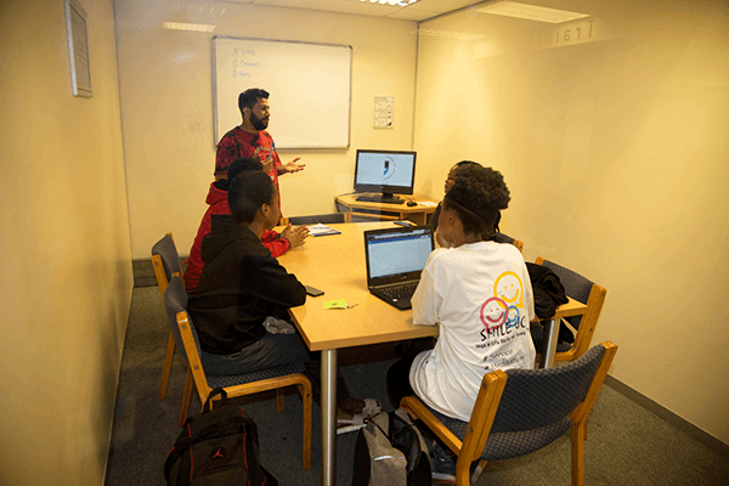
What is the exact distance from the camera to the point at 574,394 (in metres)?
1.44

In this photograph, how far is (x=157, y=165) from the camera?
13.6 feet

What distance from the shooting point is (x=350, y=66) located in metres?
4.34

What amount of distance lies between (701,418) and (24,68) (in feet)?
10.8

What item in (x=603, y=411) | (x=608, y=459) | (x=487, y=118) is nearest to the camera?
(x=608, y=459)

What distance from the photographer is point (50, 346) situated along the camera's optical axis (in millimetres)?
1293

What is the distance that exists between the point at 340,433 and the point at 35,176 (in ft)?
5.70

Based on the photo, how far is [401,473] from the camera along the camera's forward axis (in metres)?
1.62

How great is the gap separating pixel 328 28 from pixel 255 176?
2.74m

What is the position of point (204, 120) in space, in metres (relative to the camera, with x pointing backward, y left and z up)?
(-4.13, 1.44, 1.10)

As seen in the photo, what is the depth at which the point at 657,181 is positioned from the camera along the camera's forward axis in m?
2.58

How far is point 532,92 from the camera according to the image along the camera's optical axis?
3434 millimetres

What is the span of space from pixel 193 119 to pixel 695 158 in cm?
375

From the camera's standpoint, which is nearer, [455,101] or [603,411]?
[603,411]

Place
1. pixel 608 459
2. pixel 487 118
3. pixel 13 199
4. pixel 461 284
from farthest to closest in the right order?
pixel 487 118, pixel 608 459, pixel 461 284, pixel 13 199

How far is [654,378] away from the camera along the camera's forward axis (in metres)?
2.67

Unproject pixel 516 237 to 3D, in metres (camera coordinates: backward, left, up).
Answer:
(-3.73, -1.24, 0.04)

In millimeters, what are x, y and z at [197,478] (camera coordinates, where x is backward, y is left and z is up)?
(-1427, 521, -734)

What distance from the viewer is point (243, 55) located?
13.2 feet

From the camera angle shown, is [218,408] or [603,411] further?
[603,411]

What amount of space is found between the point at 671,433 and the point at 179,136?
4216 mm

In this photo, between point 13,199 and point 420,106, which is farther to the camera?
point 420,106

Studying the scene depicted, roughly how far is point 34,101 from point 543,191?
10.1 ft
